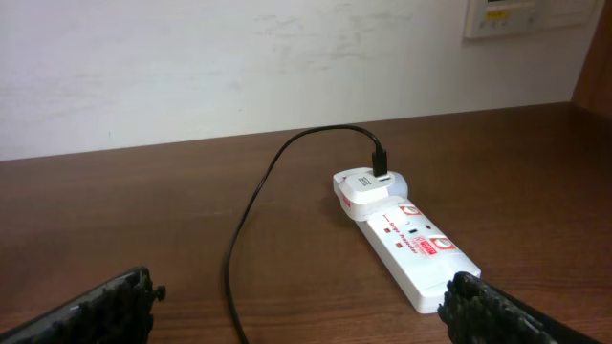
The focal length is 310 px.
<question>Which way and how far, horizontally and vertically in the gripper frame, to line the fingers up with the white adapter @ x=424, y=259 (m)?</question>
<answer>It's 0.11 meters right and 0.12 meters down in the gripper's frame.</answer>
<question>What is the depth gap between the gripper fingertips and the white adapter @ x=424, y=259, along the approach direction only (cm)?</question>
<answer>15 centimeters more.</answer>
